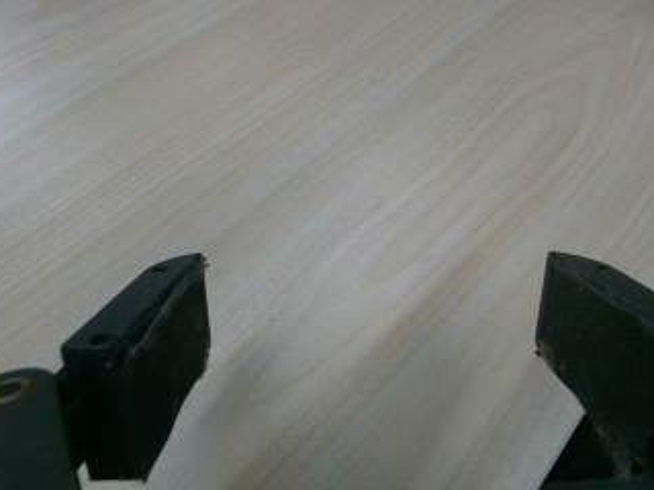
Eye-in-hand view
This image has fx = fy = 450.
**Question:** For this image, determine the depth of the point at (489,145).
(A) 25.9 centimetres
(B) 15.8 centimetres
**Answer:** B

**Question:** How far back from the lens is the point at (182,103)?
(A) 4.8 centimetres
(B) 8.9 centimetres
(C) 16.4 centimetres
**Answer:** C

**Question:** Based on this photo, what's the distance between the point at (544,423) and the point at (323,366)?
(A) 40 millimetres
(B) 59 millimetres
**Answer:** B

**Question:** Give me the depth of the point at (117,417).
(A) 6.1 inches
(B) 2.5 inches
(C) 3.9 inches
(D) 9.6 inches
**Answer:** B

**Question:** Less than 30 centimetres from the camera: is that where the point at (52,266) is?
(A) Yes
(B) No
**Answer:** A

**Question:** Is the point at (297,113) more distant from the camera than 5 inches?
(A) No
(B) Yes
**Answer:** B

